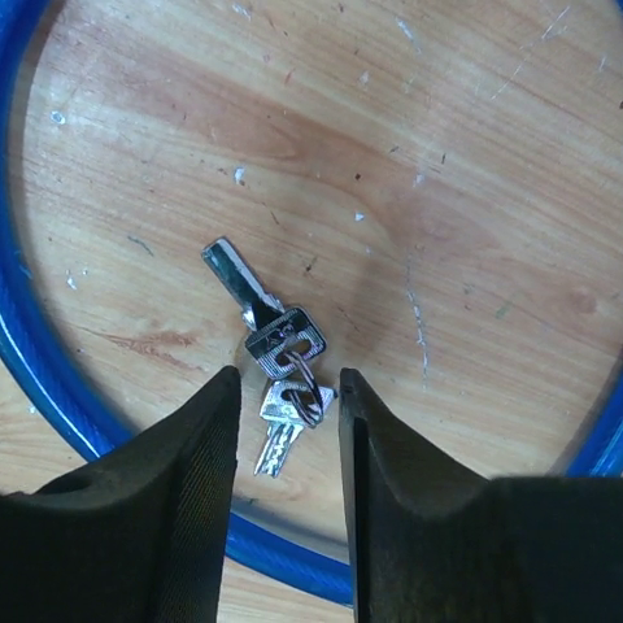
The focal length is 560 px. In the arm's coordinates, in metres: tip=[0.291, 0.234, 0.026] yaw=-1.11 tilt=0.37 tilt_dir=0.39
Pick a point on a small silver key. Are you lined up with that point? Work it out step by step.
Small silver key: pixel (279, 412)
Going straight down, the gripper lands at: (292, 377)
Gap right in the picture ≈ -0.003 m
Gap up in the picture ≈ -0.013 m
Picture right, in the arm's axes = (cos(yaw), sin(yaw)) = (cos(-1.11), sin(-1.11)) = (0.445, -0.896)
Picture up, in the arm's axes = (-sin(yaw), cos(yaw)) = (0.896, 0.445)
Move = gap right × picture right + gap up × picture up = -0.003 × (0.445, -0.896) + (-0.013) × (0.896, 0.445) = (-0.013, -0.003) m
Target = tip + move = (0.291, 0.234) + (-0.013, -0.003) = (0.278, 0.231) m
Distance to move = √((-0.013)² + (-0.003)²) = 0.013 m
Lined up (within 0.02 m)? 0.013 < 0.02, so yes
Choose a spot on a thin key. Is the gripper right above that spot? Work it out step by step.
Thin key: pixel (260, 304)
Going straight down, the gripper lands at: (292, 377)
Gap right in the picture ≈ -0.007 m
Gap up in the picture ≈ 0.021 m
Picture right, in the arm's axes = (cos(yaw), sin(yaw)) = (cos(-1.11), sin(-1.11)) = (0.445, -0.896)
Picture up, in the arm's axes = (-sin(yaw), cos(yaw)) = (0.896, 0.445)
Move = gap right × picture right + gap up × picture up = -0.007 × (0.445, -0.896) + 0.021 × (0.896, 0.445) = (0.016, 0.016) m
Target = tip + move = (0.291, 0.234) + (0.016, 0.016) = (0.307, 0.250) m
Distance to move = √(0.016² + 0.016²) = 0.023 m
Lined up (within 0.02 m)? 0.023 ≥ 0.02, so no
